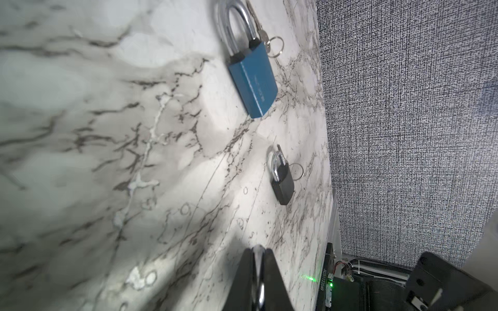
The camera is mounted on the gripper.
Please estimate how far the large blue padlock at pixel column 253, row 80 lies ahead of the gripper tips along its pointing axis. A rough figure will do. Ignoring sideways offset, the large blue padlock is ahead of the fingertips along the gripper's pointing direction by 7cm.
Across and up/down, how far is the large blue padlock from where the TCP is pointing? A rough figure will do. To aim the arm at the large blue padlock, jog it 0cm to the left and 8cm up.
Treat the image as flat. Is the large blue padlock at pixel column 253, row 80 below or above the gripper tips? In the image, the large blue padlock at pixel column 253, row 80 is above the gripper tips.
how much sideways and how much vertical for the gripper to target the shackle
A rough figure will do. To center the shackle on the tool axis, the gripper moves 0cm to the right and 1cm up.
